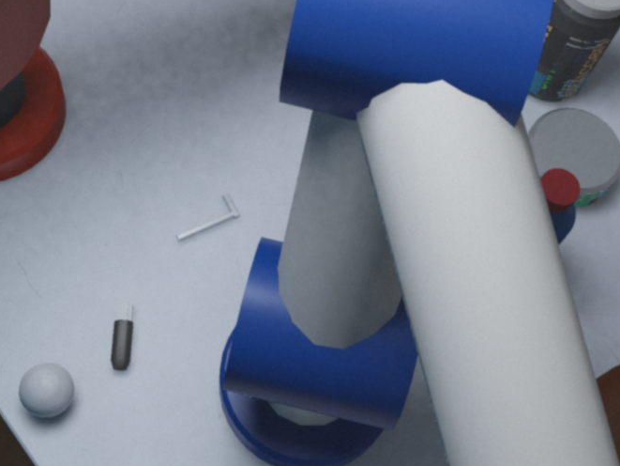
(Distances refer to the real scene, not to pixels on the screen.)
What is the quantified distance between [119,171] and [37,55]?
118 mm

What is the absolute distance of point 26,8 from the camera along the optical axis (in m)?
0.688

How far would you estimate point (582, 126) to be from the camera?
85.3 cm

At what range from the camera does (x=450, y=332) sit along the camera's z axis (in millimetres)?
455

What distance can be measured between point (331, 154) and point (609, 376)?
37.8cm

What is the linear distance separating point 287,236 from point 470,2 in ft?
0.657

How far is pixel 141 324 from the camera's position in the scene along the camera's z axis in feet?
2.554

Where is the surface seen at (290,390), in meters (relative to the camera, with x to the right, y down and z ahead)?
(-0.012, 0.098, 0.617)

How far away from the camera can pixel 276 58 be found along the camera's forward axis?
0.891 meters

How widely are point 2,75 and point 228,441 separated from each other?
12.47 inches

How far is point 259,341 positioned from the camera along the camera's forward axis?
1.978 feet

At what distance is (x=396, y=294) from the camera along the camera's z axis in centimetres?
59.0

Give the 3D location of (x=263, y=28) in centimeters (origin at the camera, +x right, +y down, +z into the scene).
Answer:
(-4.3, -18.7, 90.3)

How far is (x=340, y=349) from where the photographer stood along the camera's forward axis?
60.3 cm

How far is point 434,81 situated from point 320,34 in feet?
0.186

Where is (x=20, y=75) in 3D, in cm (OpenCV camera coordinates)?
(-23.0, -12.5, 78.5)

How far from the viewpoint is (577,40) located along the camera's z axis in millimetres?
810
